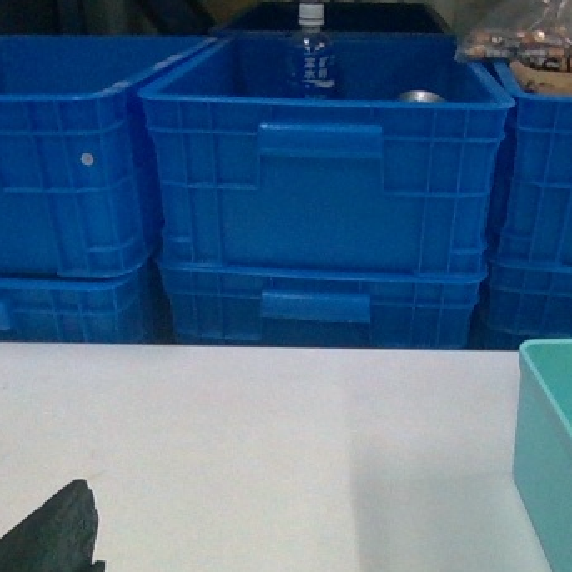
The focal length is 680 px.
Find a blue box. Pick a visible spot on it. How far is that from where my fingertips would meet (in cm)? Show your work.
Where the fingertips would meet: pixel (376, 490), depth ≈ 10.0 cm
Blue box: pixel (364, 182), depth ≈ 58.7 cm
Forward = object depth - fingertip depth = 58.7 - 10.0 = 48.7 cm
Right of the fingertips ≈ 3.1 cm
Down from the fingertips ≈ -15.8 cm
Total distance = √(forward² + right² + down²) = √(48.7² + 3.1² + (-15.8)²) = 51.3 cm
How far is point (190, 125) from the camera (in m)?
0.574
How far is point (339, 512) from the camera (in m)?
0.441
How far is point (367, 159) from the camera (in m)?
0.575
